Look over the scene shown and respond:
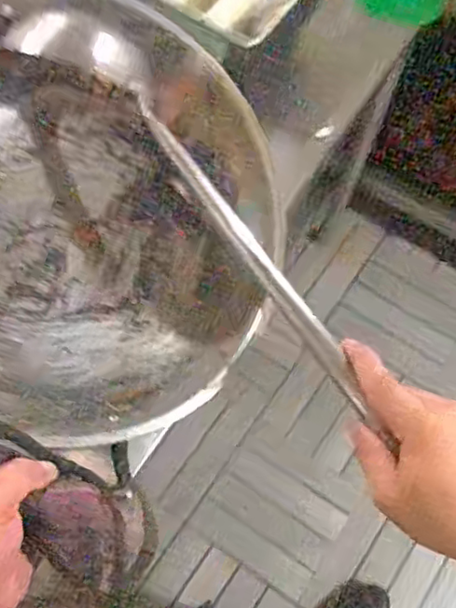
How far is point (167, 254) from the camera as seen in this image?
1.912 feet

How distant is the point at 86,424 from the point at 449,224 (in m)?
1.232

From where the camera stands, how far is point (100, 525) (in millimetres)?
405

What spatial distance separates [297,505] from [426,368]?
0.479 metres

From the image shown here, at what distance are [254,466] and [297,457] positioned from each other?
10.7 cm

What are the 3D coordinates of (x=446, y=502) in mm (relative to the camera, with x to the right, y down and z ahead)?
(133, 122, 384)

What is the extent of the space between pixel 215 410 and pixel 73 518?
3.642 feet

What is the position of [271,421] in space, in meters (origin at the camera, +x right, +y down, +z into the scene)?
(0.104, 0.287, 1.509)

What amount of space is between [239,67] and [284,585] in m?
1.112

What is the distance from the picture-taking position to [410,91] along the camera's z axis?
56.66 inches

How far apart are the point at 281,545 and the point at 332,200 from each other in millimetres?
829

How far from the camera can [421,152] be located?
4.833 ft

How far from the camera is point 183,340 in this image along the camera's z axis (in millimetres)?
546

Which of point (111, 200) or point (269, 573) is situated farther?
point (269, 573)

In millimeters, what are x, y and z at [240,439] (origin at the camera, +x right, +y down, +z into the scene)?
(28, 332, 1510)

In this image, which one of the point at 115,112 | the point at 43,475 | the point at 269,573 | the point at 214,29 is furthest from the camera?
the point at 269,573

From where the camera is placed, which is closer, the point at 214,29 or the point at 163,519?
the point at 214,29

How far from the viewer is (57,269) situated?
0.553 metres

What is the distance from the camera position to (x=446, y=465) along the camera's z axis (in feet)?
1.281

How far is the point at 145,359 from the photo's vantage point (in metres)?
0.536

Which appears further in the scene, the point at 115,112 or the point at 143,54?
the point at 115,112

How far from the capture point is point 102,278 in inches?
22.31

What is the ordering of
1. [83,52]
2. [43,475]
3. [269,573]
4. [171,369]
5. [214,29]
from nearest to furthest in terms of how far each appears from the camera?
[43,475] → [83,52] → [171,369] → [214,29] → [269,573]
